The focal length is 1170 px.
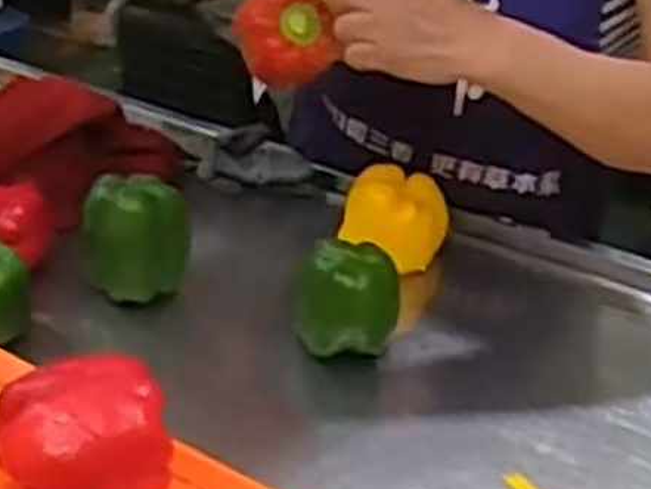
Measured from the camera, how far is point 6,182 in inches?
43.03

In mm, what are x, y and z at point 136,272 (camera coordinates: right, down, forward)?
(-162, 24, 1003)

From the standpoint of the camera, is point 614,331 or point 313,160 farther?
point 313,160

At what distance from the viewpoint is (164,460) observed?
62.2 centimetres

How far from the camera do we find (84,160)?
1131 mm

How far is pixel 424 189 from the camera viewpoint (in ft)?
3.540

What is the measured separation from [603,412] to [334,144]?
39.5 cm

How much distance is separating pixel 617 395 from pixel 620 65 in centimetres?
27.1

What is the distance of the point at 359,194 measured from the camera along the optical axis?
3.555ft

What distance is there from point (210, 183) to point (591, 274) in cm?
38.5

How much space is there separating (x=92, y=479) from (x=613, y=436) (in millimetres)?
482

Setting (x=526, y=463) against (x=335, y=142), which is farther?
(x=335, y=142)

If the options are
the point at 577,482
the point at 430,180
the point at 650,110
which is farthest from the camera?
the point at 430,180

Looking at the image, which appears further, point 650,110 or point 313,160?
point 313,160

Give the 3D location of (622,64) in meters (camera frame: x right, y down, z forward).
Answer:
(0.241, -0.146, 0.957)

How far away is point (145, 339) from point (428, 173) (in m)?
0.318

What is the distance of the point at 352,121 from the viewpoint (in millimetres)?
1171

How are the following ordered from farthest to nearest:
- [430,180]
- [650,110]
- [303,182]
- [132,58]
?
[132,58] → [303,182] → [430,180] → [650,110]

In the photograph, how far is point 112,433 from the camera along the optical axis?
0.601 metres

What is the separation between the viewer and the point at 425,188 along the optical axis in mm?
1082

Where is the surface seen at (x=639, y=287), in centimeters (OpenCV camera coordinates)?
(30.5, 4.2, 113.8)

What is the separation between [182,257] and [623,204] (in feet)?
6.235

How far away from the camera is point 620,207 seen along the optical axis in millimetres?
2758
